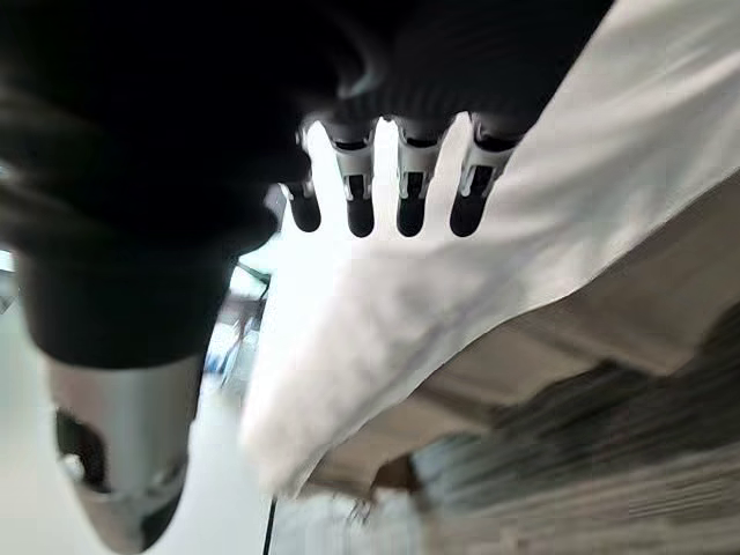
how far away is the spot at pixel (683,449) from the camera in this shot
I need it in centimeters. 52.7 centimeters
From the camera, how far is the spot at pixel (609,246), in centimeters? 24.5 centimeters
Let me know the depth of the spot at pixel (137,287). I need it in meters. 0.062 meters
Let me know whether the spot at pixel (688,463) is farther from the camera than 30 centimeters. Yes
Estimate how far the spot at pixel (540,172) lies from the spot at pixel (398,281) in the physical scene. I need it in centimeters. 14.3 centimeters
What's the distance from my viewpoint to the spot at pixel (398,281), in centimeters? 33.6 centimeters
